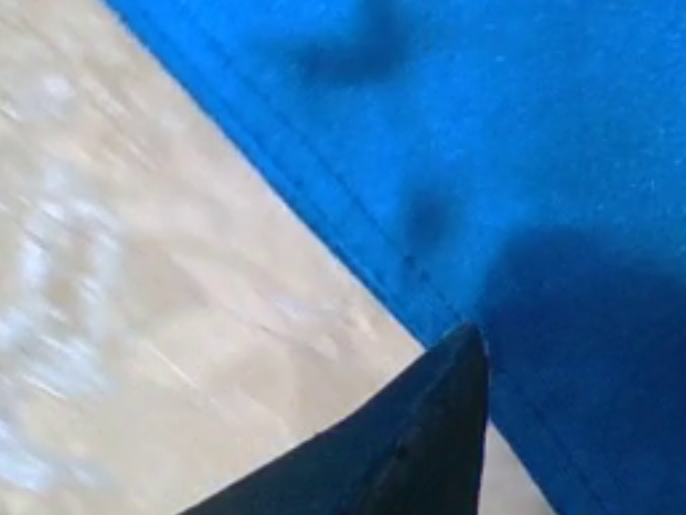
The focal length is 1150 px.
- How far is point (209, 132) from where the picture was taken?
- about 15.9cm
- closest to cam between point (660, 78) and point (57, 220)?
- point (660, 78)
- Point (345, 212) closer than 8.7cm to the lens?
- no
